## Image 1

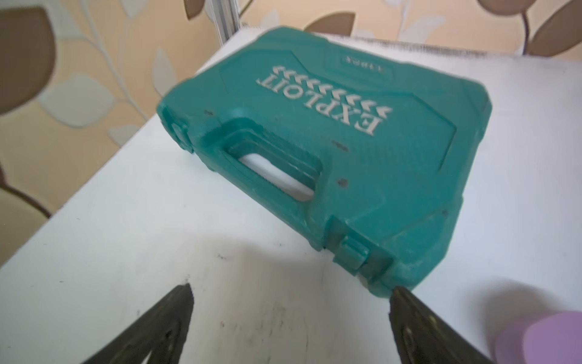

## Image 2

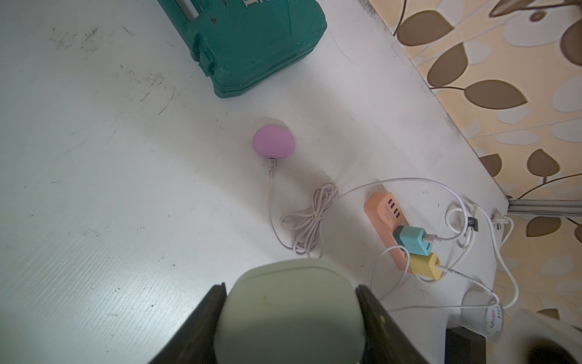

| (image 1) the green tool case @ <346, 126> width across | 23.9 cm |
